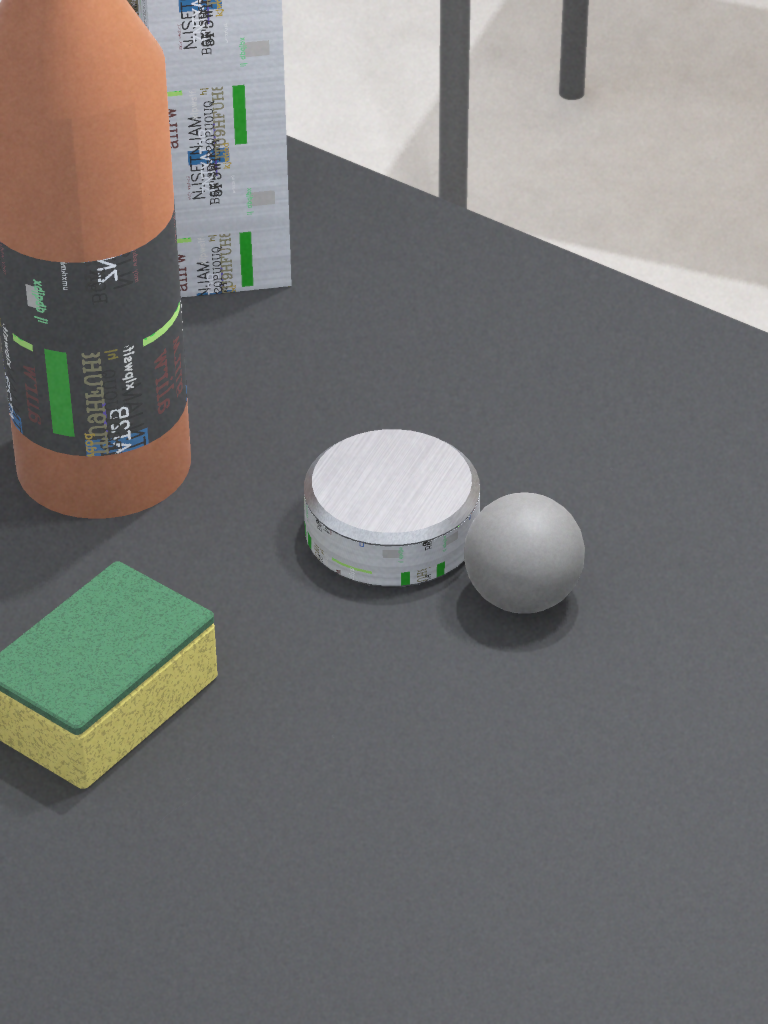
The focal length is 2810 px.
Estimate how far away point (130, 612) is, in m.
1.272
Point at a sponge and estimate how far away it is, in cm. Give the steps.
Location: (103, 673)
Edges: (12, 746), (185, 598)
Span in pixels = sqrt((185 - 12)^2 + (746 - 598)^2) = 228 px
Actual span: about 10.3 cm
Depth = focal length * actual span / span in pixels = 2810 * 10.3 / 228 = 126.9 cm
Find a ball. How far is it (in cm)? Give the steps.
Location: (524, 553)
Edges: (497, 499), (551, 606)
Span in pixels = sqrt((551 - 497)^2 + (606 - 499)^2) = 120 px
Actual span: about 5.6 cm
Depth = focal length * actual span / span in pixels = 2810 * 5.6 / 120 = 131.1 cm
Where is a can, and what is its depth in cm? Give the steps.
Location: (390, 507)
Edges: (304, 508), (479, 508)
Span in pixels = 479 - 304 = 175 px
Actual span: about 8.4 cm
Depth = focal length * actual span / span in pixels = 2810 * 8.4 / 175 = 134.9 cm
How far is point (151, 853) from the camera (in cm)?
121.6
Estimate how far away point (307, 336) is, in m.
1.494
